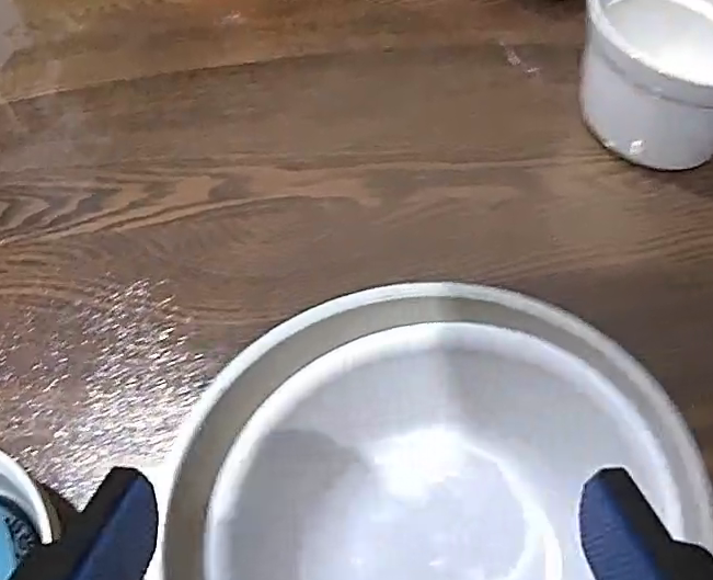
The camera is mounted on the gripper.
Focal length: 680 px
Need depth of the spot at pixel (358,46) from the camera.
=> 335 millimeters
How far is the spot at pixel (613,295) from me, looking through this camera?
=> 250 millimeters
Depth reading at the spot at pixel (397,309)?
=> 187 millimeters
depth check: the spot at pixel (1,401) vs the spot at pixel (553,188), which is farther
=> the spot at pixel (553,188)
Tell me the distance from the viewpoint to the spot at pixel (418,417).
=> 200 millimeters
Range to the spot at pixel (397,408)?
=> 197 millimeters
